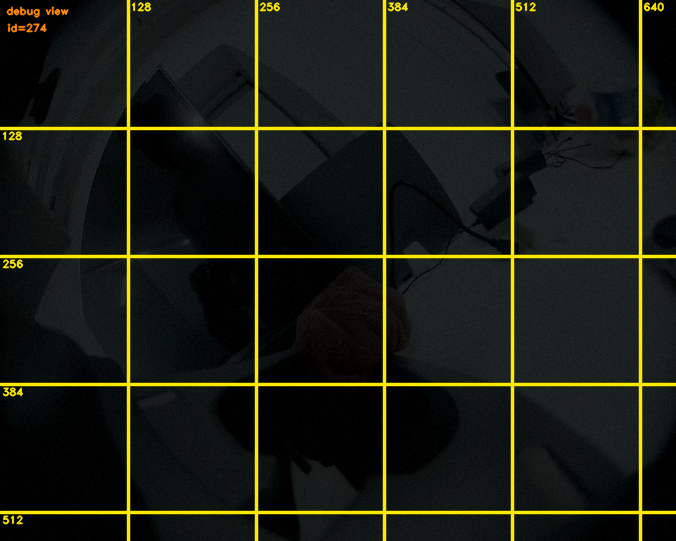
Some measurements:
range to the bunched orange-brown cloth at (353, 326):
3.7 inches
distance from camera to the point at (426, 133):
11.6 inches
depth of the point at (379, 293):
4.2 inches
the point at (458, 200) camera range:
12.6 inches
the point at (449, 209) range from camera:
9.7 inches
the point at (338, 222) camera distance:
10.0 inches
